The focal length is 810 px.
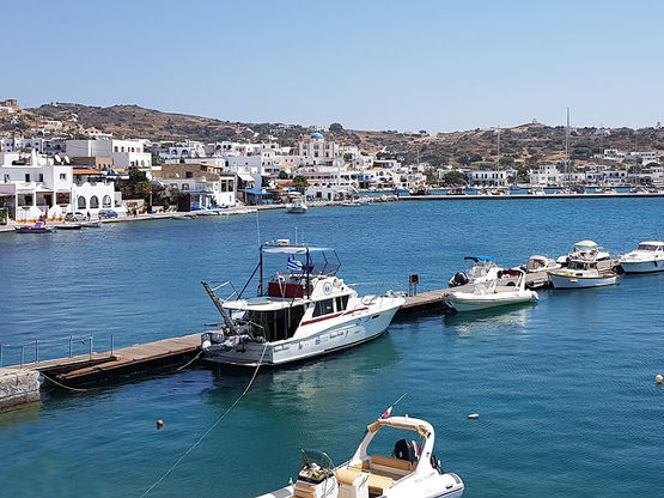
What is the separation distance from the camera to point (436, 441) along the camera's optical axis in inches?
773

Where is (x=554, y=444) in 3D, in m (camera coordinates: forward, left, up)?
(19.45, -5.31, -4.67)

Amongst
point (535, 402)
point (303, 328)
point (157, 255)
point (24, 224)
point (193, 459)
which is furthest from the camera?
point (24, 224)

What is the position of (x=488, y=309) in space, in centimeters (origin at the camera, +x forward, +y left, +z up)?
(3750, -722, -279)

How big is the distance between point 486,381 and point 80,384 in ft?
40.6

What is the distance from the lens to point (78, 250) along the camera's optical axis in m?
61.3

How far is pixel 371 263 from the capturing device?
53.6 m

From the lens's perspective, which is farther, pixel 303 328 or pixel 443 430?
pixel 303 328

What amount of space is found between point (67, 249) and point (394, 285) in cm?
3020

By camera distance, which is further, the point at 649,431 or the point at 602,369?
the point at 602,369

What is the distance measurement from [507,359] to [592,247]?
2448 centimetres

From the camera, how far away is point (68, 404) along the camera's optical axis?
22793mm

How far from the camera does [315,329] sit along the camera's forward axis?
90.0 feet

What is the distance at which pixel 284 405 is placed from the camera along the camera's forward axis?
23008 mm

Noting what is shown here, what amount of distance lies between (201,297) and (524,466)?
80.0 ft

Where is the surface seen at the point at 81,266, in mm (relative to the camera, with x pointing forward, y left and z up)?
(52093, 16178, -1124)

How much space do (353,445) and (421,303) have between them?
1729 cm

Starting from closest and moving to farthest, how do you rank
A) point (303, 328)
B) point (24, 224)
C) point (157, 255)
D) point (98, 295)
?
point (303, 328) → point (98, 295) → point (157, 255) → point (24, 224)

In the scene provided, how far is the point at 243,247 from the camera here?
6437cm

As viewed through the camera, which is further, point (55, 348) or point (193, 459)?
point (55, 348)

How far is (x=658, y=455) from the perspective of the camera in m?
18.8

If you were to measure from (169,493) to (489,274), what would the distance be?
2517 cm

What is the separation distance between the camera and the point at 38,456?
18.9 m
